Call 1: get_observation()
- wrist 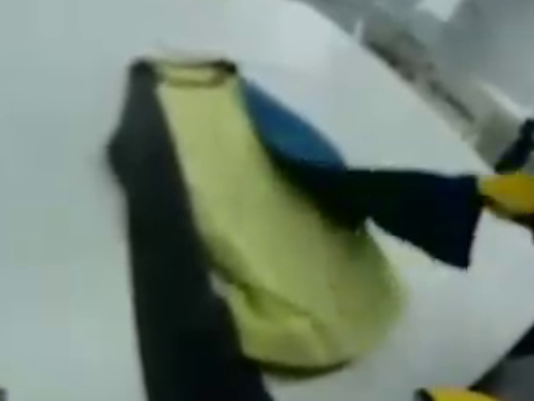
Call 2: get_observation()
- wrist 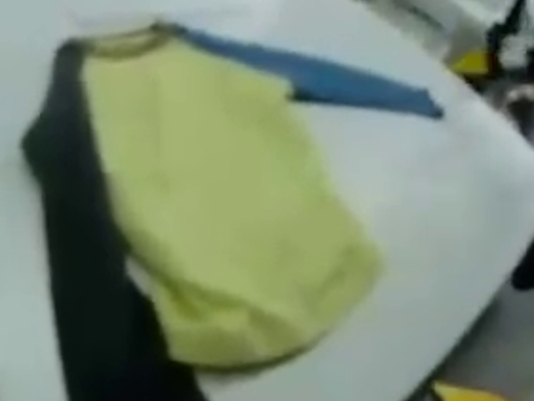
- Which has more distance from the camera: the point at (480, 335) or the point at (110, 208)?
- the point at (480, 335)
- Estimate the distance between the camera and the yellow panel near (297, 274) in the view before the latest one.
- 31.8 centimeters
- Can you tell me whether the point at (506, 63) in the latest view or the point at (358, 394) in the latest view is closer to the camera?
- the point at (358, 394) in the latest view
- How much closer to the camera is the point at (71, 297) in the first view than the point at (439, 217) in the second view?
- 19.3 centimeters
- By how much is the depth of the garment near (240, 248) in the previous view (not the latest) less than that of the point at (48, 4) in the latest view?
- 19.3 centimeters
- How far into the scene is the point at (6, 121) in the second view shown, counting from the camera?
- 32.3 centimeters
